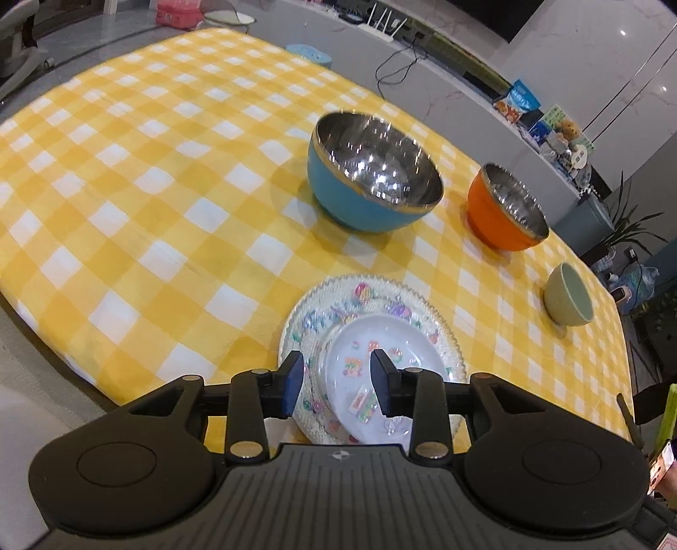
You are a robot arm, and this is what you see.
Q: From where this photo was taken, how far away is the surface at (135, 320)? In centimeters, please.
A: 17.9 centimeters
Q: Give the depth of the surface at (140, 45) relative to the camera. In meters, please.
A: 0.903 meters
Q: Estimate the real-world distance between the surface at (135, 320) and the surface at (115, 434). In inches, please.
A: 5.8 inches
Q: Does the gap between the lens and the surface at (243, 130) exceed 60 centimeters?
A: no
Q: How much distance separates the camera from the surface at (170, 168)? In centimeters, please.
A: 24.8 centimeters
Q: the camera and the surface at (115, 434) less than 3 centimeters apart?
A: no
